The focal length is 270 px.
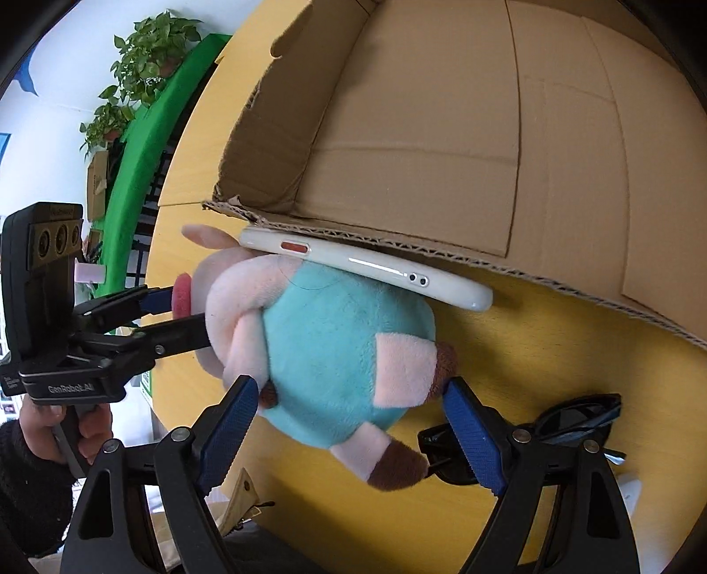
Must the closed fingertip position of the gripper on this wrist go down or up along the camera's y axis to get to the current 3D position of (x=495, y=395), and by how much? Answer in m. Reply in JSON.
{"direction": "down", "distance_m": 0.023}

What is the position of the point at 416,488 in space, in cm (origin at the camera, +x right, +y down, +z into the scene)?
(5.3, 14.6, 17.6)

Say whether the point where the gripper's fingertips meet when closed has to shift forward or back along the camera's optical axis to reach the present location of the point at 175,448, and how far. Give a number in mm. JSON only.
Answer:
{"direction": "back", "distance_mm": 66}

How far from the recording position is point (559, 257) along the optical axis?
0.427 ft

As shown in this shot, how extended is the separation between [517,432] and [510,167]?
6.34 inches

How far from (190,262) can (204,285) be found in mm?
238

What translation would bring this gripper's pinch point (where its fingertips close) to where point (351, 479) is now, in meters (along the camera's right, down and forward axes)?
(0.001, 0.118, 0.075)

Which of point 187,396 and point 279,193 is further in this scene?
point 187,396

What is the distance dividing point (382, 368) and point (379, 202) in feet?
0.42

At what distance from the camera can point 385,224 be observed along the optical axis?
18.6 cm

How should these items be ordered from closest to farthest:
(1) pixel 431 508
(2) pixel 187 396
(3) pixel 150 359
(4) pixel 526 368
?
1. (3) pixel 150 359
2. (4) pixel 526 368
3. (1) pixel 431 508
4. (2) pixel 187 396

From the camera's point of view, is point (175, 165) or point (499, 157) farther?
point (175, 165)

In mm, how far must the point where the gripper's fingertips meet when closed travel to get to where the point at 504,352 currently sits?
100

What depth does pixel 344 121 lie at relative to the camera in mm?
203

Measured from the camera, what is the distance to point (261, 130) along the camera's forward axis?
17.2 cm

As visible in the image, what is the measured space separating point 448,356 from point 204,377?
12.43 inches

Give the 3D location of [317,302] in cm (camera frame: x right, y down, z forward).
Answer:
(-1.4, -0.1, 11.9)

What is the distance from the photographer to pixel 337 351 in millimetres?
114

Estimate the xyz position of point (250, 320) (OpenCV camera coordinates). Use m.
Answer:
(-0.047, 0.007, 0.122)

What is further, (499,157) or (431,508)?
(431,508)

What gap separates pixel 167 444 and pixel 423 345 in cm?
10.6

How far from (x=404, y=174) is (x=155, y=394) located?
1.825ft

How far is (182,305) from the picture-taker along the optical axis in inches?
5.73

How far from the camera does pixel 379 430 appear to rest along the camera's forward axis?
0.369 ft

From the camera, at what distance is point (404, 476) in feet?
0.35

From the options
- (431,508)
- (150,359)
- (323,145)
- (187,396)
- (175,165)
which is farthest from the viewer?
(175,165)

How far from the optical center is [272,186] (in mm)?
201
